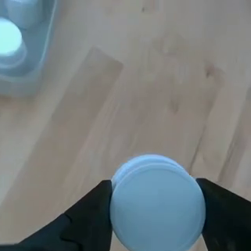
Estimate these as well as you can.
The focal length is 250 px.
Query: How far is the white pill bottle at (158,205) from my fingertips in cm?
Result: 2.0cm.
